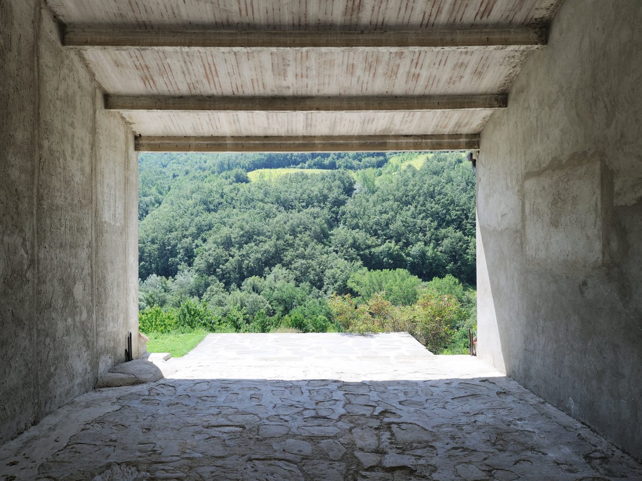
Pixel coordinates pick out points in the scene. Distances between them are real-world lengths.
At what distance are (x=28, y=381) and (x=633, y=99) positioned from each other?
523cm

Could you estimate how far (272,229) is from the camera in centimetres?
3595

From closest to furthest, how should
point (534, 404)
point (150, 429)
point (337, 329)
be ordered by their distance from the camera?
1. point (150, 429)
2. point (534, 404)
3. point (337, 329)

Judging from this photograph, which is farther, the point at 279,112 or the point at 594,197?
the point at 279,112

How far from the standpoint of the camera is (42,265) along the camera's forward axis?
4447 mm

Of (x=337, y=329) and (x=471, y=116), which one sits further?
(x=337, y=329)

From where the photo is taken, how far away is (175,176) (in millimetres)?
46364

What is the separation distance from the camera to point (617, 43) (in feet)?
12.5

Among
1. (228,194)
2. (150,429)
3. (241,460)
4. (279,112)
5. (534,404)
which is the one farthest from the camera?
(228,194)

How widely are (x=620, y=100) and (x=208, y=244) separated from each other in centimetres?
3342

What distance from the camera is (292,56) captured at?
5504 millimetres

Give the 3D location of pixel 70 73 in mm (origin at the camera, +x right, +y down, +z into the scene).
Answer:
(-2566, -1714, 5056)

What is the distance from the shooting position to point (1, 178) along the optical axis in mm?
3784

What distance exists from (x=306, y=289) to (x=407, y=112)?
24.2m

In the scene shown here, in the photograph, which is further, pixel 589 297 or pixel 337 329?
pixel 337 329

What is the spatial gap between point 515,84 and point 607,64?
81.1 inches

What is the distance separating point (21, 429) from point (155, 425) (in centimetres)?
104

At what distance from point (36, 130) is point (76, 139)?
891 millimetres

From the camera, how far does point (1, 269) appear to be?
3763 millimetres

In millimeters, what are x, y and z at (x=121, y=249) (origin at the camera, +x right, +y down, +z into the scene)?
(-2729, 125, 6773)

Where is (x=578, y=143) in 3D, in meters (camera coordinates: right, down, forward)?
(2.26, -0.86, 4.41)

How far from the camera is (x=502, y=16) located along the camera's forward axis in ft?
16.1

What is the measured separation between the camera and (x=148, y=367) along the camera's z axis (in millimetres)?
6343
